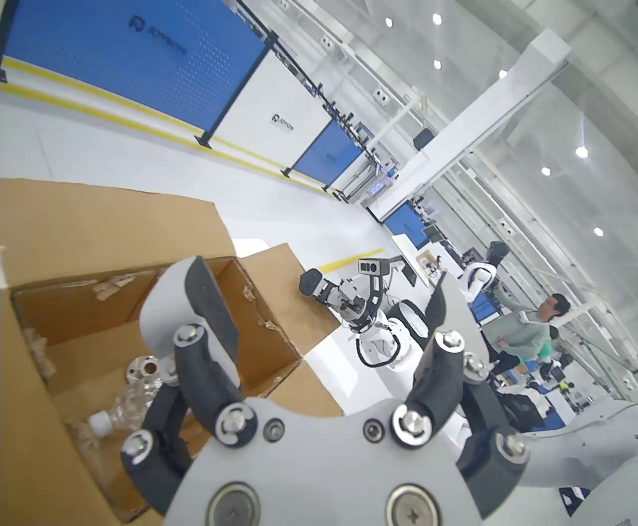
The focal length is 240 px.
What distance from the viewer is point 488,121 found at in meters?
5.432

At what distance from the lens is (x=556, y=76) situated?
15.062 ft

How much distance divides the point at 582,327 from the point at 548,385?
510.1cm

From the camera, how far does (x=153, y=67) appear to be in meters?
1.582

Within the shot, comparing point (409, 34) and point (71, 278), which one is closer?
point (71, 278)

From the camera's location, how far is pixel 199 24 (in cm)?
152.7

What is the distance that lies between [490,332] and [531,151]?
7.431m

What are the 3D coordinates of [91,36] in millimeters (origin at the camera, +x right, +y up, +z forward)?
(-1397, 1356, 1236)

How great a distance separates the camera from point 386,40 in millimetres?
7491

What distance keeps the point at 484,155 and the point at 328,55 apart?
5.983m

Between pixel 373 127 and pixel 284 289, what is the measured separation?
8.721 m

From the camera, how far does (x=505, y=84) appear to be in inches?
200.96

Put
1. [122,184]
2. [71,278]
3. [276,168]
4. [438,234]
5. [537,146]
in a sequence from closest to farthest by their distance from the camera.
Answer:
[71,278] → [122,184] → [276,168] → [438,234] → [537,146]

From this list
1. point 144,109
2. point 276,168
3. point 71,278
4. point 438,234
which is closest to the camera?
point 71,278

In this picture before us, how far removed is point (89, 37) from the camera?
1233mm

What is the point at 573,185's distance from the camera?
6282 mm

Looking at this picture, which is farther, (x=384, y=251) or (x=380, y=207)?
(x=380, y=207)

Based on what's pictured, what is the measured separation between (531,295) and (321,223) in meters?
8.610

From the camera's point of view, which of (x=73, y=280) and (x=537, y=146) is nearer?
(x=73, y=280)

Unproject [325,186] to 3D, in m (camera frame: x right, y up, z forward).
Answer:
(0.017, 1.540, 4.759)

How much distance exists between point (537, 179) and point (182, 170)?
31.247 feet

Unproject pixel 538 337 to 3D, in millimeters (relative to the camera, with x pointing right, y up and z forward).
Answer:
(2315, -808, 2460)

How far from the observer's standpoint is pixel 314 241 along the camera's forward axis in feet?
9.692
